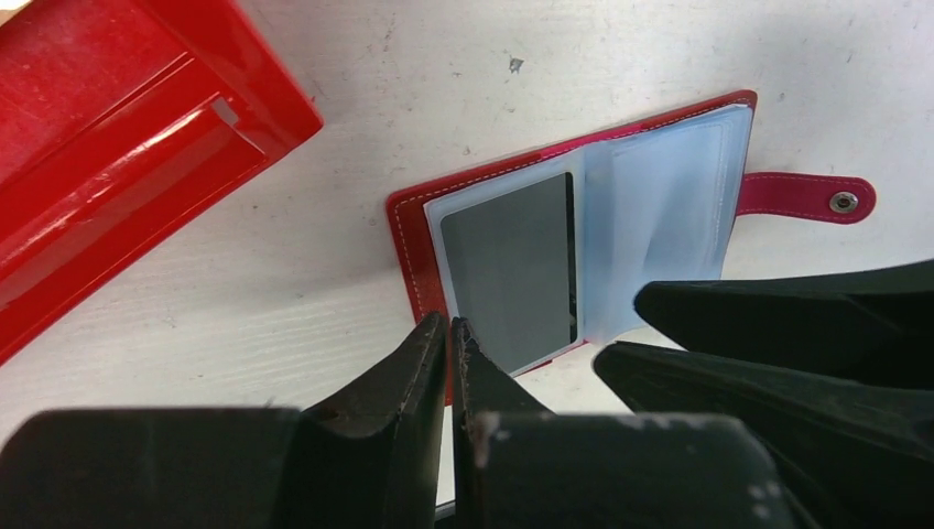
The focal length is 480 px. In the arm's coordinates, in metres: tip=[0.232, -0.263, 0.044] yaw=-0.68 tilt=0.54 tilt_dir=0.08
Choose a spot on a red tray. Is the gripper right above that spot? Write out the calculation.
Red tray: pixel (156, 107)
Going straight down, the gripper lands at: (414, 273)
Offset right in the picture ≈ -0.062 m
Offset up in the picture ≈ 0.070 m
Picture right, in the arm's axes = (cos(yaw), sin(yaw)) = (cos(-0.68), sin(-0.68)) = (0.778, -0.629)
Picture up, in the arm's axes = (-sin(yaw), cos(yaw)) = (0.629, 0.778)
Move = offset right × picture right + offset up × picture up = -0.062 × (0.778, -0.629) + 0.070 × (0.629, 0.778) = (-0.004, 0.093) m
New position = tip + move = (0.232, -0.263) + (-0.004, 0.093) = (0.228, -0.170) m
Length of the move = √((-0.004)² + 0.093²) = 0.093 m
Lined up (within 0.02 m)? 0.093 ≥ 0.02, so no
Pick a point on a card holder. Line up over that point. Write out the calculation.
Card holder: pixel (536, 236)
Going straight down, the gripper lands at: (414, 273)
Offset right in the picture ≈ 0.050 m
Offset up in the picture ≈ 0.007 m
Picture right, in the arm's axes = (cos(yaw), sin(yaw)) = (cos(-0.68), sin(-0.68)) = (0.778, -0.629)
Picture up, in the arm's axes = (-sin(yaw), cos(yaw)) = (0.629, 0.778)
Move = offset right × picture right + offset up × picture up = 0.050 × (0.778, -0.629) + 0.007 × (0.629, 0.778) = (0.043, -0.026) m
New position = tip + move = (0.232, -0.263) + (0.043, -0.026) = (0.275, -0.289) m
Length of the move = √(0.043² + (-0.026)²) = 0.050 m
Lined up to begin with (within 0.02 m)? 0.050 ≥ 0.02, so no
